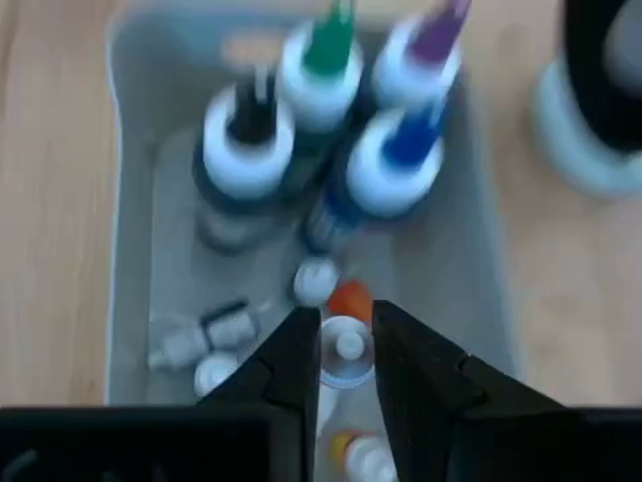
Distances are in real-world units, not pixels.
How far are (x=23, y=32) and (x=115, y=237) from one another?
0.157 meters

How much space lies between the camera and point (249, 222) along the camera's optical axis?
16.5cm

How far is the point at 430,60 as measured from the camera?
142 mm

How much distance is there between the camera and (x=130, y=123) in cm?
16.8

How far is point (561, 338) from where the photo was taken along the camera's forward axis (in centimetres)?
24.8

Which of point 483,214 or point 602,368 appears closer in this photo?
point 483,214

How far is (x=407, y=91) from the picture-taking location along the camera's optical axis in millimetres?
147

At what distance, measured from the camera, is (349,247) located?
0.231m

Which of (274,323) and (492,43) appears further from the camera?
(492,43)

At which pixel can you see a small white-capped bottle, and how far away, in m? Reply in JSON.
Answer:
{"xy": [344, 350], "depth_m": 0.099}

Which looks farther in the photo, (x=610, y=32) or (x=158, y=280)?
(x=610, y=32)

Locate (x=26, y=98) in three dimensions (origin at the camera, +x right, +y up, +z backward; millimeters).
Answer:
(-150, 72, -216)

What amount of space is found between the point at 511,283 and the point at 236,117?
0.623 ft

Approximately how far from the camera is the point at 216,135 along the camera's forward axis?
12.9cm

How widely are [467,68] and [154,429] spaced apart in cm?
30.3

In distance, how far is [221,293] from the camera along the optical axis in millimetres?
210

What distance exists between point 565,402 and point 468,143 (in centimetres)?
15.7

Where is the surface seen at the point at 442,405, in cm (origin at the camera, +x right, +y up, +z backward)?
(1.8, -2.4, -6.4)
